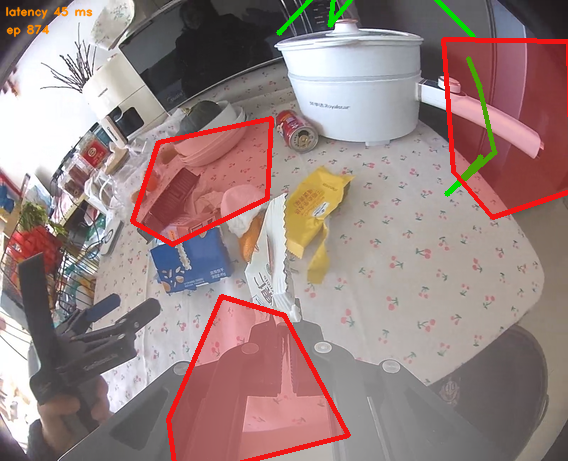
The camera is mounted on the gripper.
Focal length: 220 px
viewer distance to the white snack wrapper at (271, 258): 12.3 centimetres.
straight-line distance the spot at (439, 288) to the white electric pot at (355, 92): 25.3 centimetres.
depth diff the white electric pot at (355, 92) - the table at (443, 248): 3.1 centimetres.
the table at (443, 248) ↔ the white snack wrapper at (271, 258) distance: 18.7 centimetres.
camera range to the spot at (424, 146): 26.6 centimetres.
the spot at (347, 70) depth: 19.3 centimetres.
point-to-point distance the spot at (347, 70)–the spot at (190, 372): 31.5 centimetres.
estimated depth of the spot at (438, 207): 21.3 centimetres.
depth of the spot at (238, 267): 25.2 centimetres.
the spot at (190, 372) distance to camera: 6.3 centimetres.
